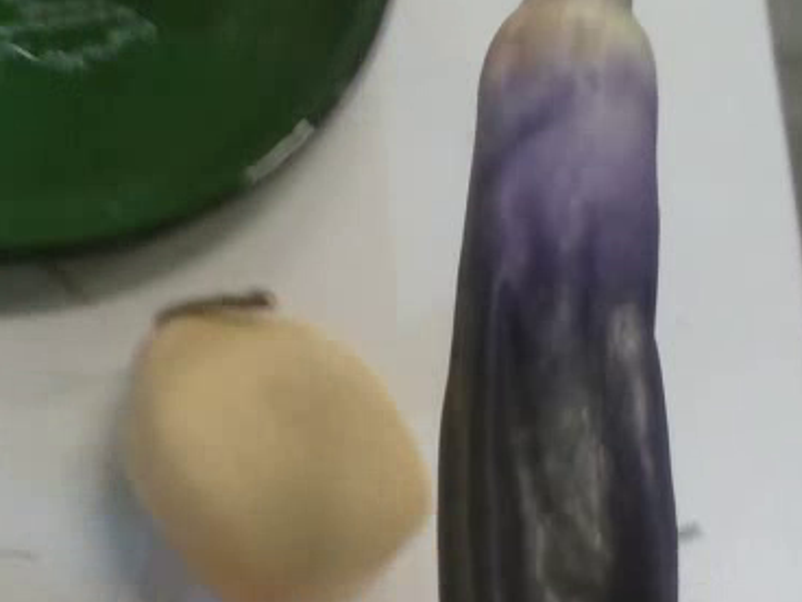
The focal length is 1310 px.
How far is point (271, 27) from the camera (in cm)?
42.1
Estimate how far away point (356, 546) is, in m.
0.32
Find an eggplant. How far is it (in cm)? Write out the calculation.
Position in the image: (556, 502)
Endpoints: (443, 439), (665, 428)
Size in the image = √((665 − 443)² + (439 − 428)²) = 222 px
True size ≈ 3.0 cm
Depth = focal length × true size / size in the image = 1310 × 3.0 / 222 = 17.7 cm
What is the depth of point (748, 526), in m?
0.38
